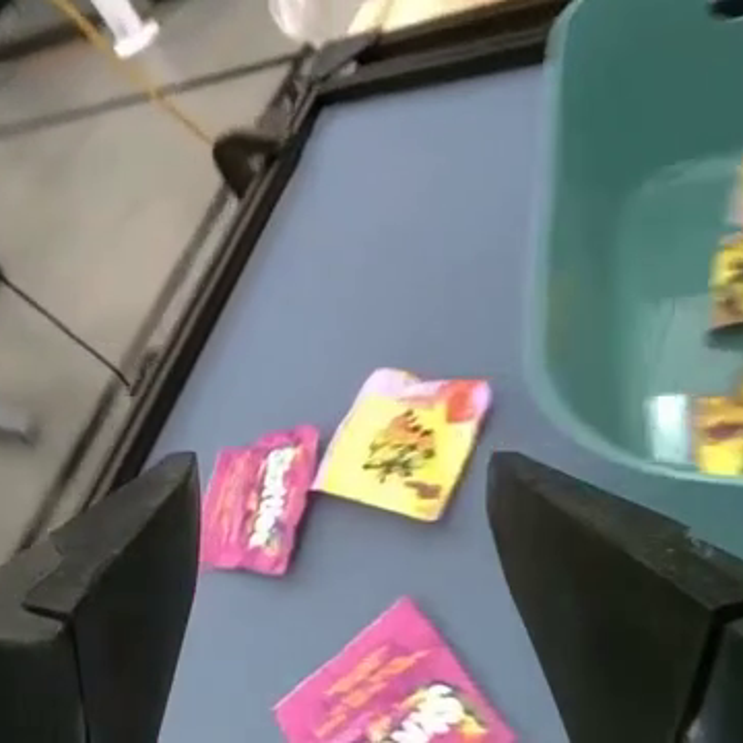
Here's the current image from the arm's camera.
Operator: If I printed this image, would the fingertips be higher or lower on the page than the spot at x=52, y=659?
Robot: Higher.
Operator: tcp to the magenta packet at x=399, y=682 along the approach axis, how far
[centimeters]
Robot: ~12.6 cm.
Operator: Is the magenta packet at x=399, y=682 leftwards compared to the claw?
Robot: No.
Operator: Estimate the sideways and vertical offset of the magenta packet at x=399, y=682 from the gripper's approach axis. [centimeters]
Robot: 3.9 cm to the right; 16.3 cm down.
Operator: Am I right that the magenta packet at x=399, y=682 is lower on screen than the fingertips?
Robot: Yes.
